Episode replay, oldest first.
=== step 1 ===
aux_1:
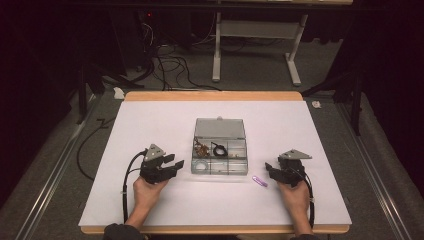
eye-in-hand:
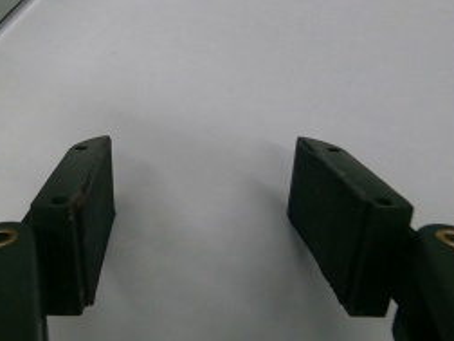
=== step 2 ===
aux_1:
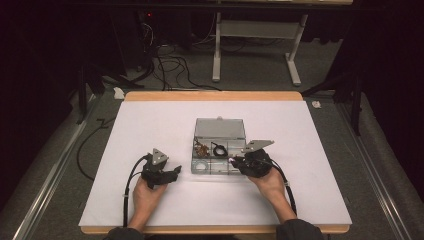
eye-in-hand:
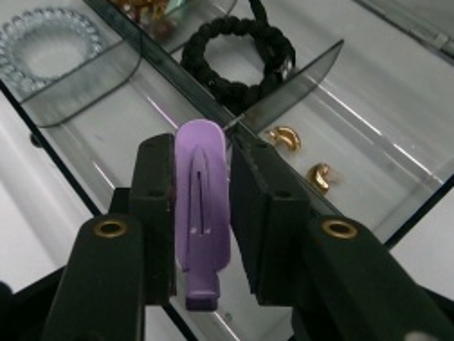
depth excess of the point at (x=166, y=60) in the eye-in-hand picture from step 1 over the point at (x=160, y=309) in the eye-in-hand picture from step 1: 4 cm.
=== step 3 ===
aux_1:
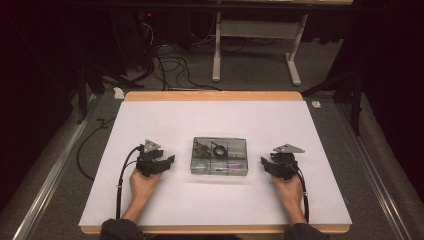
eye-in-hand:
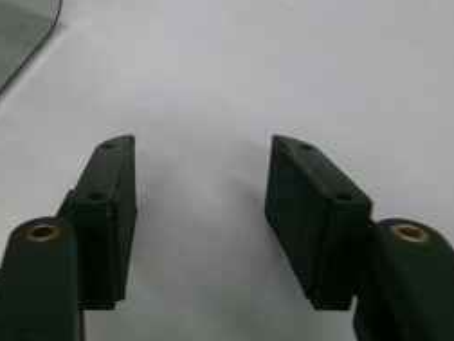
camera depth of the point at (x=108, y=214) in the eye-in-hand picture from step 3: 7 cm.
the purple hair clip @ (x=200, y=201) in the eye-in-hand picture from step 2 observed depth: 9 cm.
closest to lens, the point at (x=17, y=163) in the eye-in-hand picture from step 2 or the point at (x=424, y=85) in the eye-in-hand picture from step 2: The point at (x=17, y=163) in the eye-in-hand picture from step 2.
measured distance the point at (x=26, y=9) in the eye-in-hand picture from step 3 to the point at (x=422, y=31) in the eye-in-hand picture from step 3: 14 cm.
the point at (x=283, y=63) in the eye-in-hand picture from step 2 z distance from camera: 17 cm.
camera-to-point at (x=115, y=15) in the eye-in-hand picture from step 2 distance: 17 cm.
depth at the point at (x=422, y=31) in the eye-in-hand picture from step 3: 15 cm.
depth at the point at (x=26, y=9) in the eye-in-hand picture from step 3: 12 cm.
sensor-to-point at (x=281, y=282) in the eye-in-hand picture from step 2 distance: 8 cm.
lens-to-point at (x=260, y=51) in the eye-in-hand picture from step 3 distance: 14 cm.
